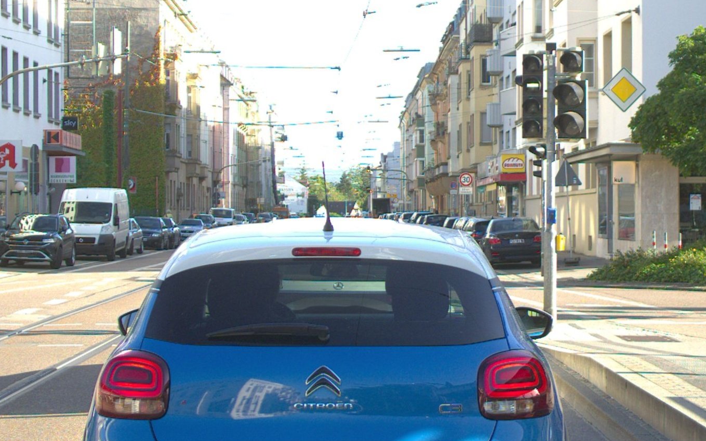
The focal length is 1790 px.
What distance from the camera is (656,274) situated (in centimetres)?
3966

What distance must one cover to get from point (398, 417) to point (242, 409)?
515mm

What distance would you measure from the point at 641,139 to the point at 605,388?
3358 cm

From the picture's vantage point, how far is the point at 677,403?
1118 cm

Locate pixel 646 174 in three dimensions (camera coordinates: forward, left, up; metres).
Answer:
(48.46, -7.98, 1.25)

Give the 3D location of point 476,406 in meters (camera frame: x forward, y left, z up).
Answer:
(5.87, -0.41, -0.61)

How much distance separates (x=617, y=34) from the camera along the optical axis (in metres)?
56.3

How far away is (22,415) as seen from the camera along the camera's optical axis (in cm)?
1356

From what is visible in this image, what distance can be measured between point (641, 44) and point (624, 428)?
1601 inches

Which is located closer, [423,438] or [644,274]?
[423,438]

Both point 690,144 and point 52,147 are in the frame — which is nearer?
point 690,144

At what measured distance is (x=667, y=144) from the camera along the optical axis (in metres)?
41.6

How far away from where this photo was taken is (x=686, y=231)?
158ft

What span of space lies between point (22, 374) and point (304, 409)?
11.5 m

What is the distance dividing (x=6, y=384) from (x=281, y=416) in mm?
10754

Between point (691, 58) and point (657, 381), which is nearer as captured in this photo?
point (657, 381)

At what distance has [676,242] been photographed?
4804 cm

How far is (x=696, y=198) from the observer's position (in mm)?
59407

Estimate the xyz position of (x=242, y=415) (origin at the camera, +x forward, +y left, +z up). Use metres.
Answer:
(5.84, 0.36, -0.63)

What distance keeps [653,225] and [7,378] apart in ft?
113

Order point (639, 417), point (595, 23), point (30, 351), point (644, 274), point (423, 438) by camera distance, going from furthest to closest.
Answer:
1. point (595, 23)
2. point (644, 274)
3. point (30, 351)
4. point (639, 417)
5. point (423, 438)

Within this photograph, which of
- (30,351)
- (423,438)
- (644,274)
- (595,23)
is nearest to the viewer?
(423,438)

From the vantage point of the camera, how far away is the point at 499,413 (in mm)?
5863
